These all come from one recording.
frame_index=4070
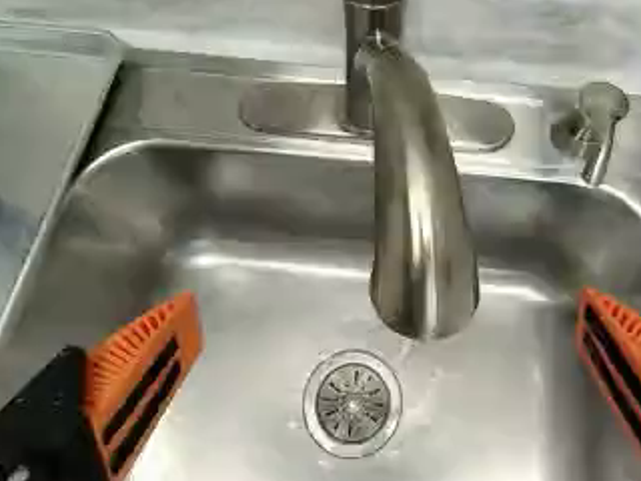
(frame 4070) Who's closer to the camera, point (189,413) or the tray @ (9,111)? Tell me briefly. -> Of point (189,413) and the tray @ (9,111), nearest the camera position is the tray @ (9,111).
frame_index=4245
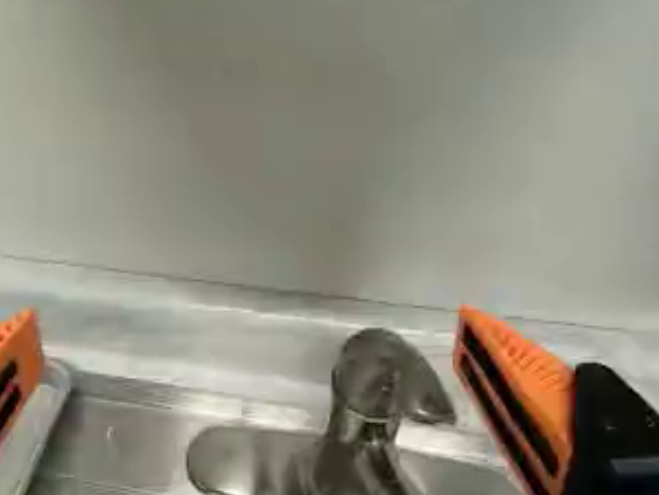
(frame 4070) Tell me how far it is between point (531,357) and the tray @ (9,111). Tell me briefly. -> The tray @ (9,111) lies at a distance from point (531,357) of about 23.7 in.
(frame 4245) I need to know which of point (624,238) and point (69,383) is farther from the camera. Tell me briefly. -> Of point (624,238) and point (69,383), the camera is farther from point (69,383).
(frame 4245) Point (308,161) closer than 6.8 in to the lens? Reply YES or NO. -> NO
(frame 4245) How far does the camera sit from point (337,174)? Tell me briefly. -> Point (337,174) has a depth from the camera of 13.7 in.
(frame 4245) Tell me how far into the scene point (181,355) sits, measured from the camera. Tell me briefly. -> From where the picture was taken, point (181,355) is about 18.9 in away.
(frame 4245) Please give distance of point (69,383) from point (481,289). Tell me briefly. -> The actual distance between point (69,383) and point (481,289) is close to 14.0 in.
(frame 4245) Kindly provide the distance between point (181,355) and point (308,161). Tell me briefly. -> distance from point (181,355) to point (308,161) is roughly 9.6 in
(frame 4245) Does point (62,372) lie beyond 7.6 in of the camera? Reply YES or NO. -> YES
